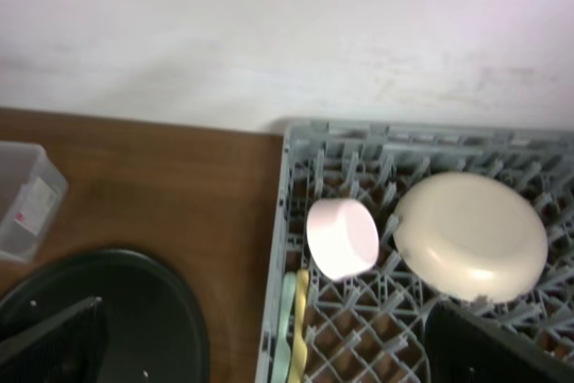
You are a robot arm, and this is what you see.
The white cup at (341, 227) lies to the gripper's right.
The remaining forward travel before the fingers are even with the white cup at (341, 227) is 0.324 m.
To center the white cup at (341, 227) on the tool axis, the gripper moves 0.096 m to the right and 0.162 m down.
